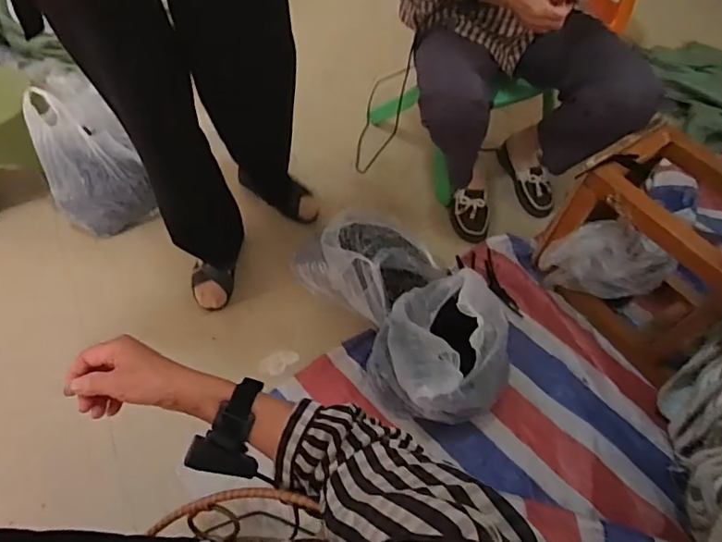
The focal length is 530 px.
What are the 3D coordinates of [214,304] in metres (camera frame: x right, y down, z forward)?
(-0.306, 0.071, 1.101)

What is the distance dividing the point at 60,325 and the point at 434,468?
38.33 inches

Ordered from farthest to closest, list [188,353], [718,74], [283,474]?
1. [718,74]
2. [188,353]
3. [283,474]

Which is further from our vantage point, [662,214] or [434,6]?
[434,6]

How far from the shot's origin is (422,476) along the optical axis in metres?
0.38

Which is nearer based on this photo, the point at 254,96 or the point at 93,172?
the point at 254,96

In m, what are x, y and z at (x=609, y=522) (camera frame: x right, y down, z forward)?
(0.405, 0.410, 0.898)

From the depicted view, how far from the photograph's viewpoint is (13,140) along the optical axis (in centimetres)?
117.7

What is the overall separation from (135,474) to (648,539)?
0.88m

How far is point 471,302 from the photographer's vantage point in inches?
37.04

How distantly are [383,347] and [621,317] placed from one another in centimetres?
50.3

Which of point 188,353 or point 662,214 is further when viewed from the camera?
point 188,353

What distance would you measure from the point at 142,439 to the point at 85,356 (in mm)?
535

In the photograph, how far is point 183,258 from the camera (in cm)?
115.0

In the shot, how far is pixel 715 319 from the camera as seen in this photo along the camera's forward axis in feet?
3.00

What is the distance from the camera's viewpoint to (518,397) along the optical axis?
1013 mm

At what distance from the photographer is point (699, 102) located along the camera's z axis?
4.068 feet

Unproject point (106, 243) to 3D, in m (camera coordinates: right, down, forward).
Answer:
(-0.582, -0.062, 1.189)

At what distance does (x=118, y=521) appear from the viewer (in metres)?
0.93

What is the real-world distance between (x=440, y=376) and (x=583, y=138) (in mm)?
542

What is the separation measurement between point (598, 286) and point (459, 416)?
0.39 m

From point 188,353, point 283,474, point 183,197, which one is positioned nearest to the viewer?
point 283,474

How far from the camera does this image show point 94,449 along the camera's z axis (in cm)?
94.8
